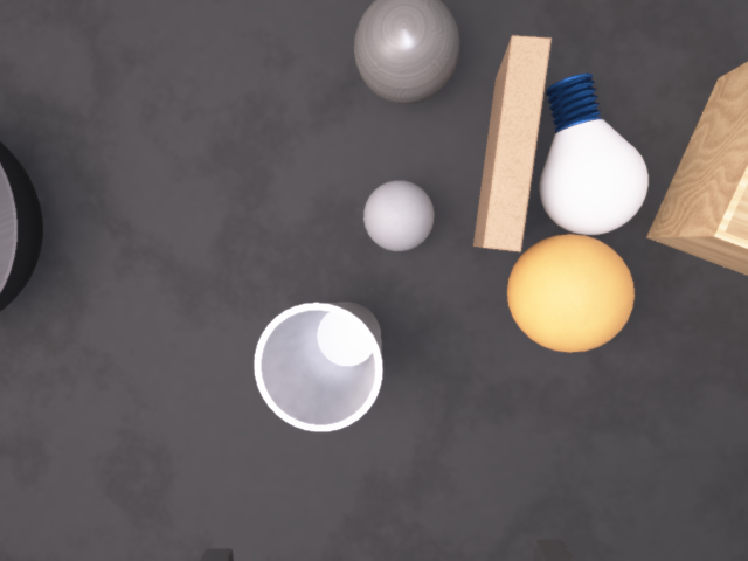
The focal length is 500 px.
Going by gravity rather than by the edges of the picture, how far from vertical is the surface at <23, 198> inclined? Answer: 9 deg
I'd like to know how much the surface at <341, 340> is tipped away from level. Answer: 0 deg
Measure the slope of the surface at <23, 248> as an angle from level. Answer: 84 deg
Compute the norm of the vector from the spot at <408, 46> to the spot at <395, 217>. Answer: 4 inches
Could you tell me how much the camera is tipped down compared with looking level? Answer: 82 deg
